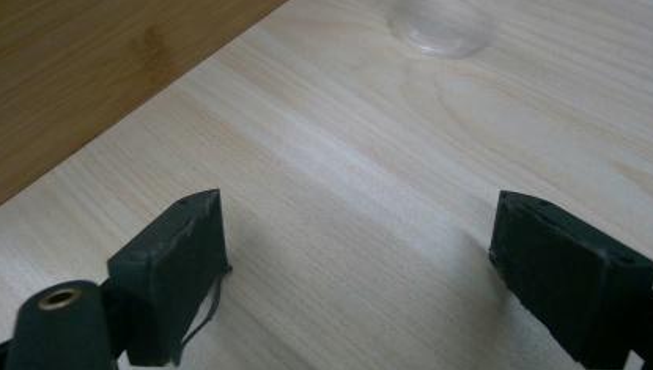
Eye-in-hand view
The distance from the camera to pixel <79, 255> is 103 millimetres.
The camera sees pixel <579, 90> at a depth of 134 millimetres.
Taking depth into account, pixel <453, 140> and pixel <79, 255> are 128 millimetres apart.
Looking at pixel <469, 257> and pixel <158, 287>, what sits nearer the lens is pixel <158, 287>.
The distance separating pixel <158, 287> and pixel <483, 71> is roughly 140 millimetres.
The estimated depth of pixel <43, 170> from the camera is 116 millimetres.
